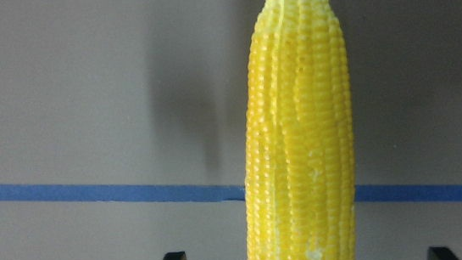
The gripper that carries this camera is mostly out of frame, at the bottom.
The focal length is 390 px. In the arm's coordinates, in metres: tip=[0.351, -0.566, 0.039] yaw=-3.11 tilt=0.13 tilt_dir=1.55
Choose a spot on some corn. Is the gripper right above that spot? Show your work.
Corn: at (300, 157)
Where the gripper would land: (303, 250)
Gap right in the image ≈ -0.001 m
Gap up in the image ≈ 0.041 m
Image right, in the arm's axes = (cos(yaw), sin(yaw)) = (cos(-3.11), sin(-3.11)) = (-1.000, -0.032)
Image up, in the arm's axes = (-sin(yaw), cos(yaw)) = (0.032, -1.000)
Move = gap right × image right + gap up × image up = -0.001 × (-1.000, -0.032) + 0.041 × (0.032, -1.000) = (0.002, -0.041) m
New position = tip + move = (0.351, -0.566) + (0.002, -0.041) = (0.353, -0.607) m
Length of the move = √(0.002² + (-0.041)²) = 0.041 m
Lined up (within 0.02 m)? 0.041 ≥ 0.02, so no
